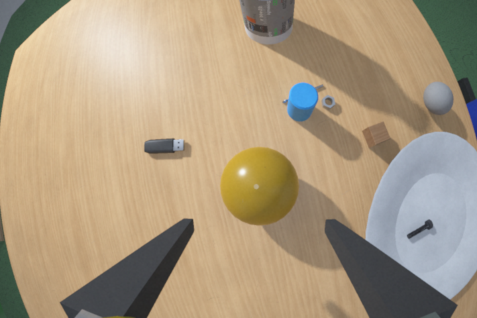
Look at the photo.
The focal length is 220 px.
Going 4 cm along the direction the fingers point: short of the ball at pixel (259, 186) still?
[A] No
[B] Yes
[A]

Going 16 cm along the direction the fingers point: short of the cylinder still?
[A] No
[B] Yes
[A]

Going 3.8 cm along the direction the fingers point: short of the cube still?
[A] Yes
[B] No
[A]

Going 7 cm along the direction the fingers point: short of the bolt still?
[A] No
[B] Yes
[A]

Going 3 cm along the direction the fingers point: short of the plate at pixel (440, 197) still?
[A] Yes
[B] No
[A]

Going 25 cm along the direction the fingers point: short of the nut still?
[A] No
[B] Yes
[A]

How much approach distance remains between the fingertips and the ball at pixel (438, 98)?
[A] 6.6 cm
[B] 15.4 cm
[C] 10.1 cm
[A]

